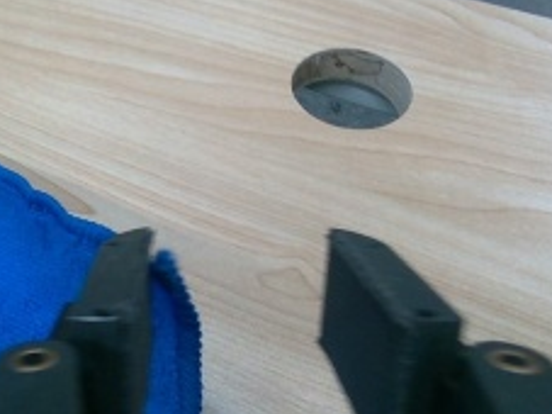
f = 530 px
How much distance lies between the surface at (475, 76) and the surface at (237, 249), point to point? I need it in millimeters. Estimated: 136 mm.
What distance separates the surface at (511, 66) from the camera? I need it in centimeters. Roughly 25.0 cm.
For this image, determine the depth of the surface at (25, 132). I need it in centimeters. The surface at (25, 132) sits about 20.2 cm away.
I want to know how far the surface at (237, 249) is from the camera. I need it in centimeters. The surface at (237, 249) sits about 18.0 cm away.
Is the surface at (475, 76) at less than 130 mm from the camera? no
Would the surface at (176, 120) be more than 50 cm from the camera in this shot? no
